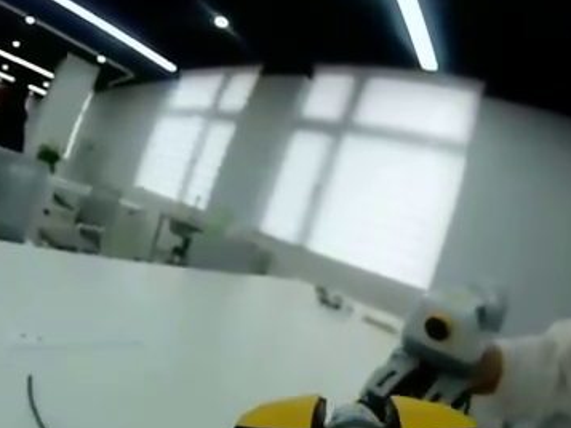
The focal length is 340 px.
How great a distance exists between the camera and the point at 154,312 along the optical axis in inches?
32.14

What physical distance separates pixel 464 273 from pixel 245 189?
2.03 m

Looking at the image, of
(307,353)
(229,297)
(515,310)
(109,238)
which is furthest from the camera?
(109,238)

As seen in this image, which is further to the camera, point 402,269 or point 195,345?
point 402,269

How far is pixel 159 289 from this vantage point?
3.331 ft

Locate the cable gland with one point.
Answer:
[352, 425]

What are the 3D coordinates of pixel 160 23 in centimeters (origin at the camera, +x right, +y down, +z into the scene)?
(-156.5, -223.8, 335.0)

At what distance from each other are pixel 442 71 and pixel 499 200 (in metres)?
1.21

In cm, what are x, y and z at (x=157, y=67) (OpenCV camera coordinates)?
(-187.5, -205.4, 423.7)

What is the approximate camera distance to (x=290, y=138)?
3012mm

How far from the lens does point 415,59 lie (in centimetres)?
253.8

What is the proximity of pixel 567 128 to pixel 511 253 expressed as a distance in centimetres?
110.1

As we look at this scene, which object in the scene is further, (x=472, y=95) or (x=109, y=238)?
(x=109, y=238)

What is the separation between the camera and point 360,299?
242.9 cm

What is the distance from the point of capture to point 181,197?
3550 mm

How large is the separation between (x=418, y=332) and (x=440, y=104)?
2585mm

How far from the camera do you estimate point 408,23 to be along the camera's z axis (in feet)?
5.89

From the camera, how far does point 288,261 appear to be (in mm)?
2788
